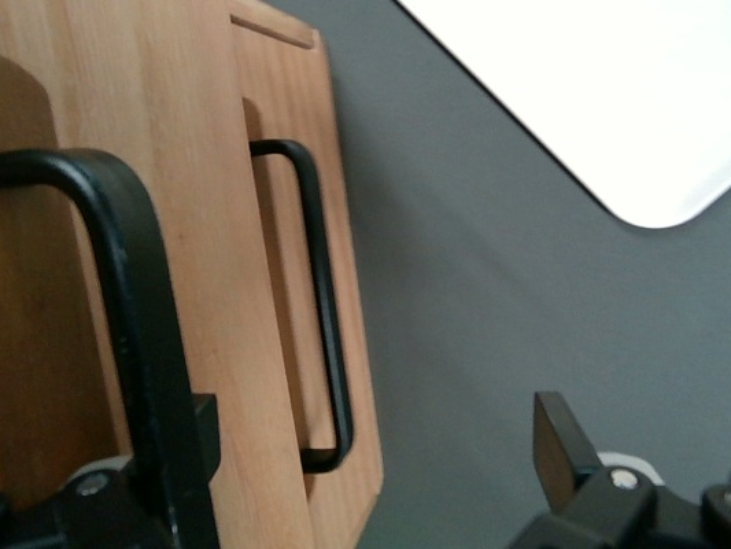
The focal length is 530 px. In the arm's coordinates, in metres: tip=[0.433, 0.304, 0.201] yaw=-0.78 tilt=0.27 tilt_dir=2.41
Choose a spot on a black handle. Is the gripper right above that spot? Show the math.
Black handle: pixel (104, 188)
Where the gripper would land: (477, 252)
Offset right in the picture ≈ -0.038 m
Offset up in the picture ≈ 0.067 m
Picture right, in the arm's axes = (cos(yaw), sin(yaw)) = (cos(-0.78), sin(-0.78)) = (0.711, -0.703)
Picture up, in the arm's axes = (-sin(yaw), cos(yaw)) = (0.703, 0.711)
Move = offset right · picture right + offset up · picture up = -0.038 · (0.711, -0.703) + 0.067 · (0.703, 0.711) = (0.020, 0.074) m
Target = tip + move = (0.433, 0.304) + (0.020, 0.074) = (0.453, 0.378) m
Length of the move = √(0.020² + 0.074²) = 0.077 m
Lined up (within 0.02 m)? 0.077 ≥ 0.02, so no
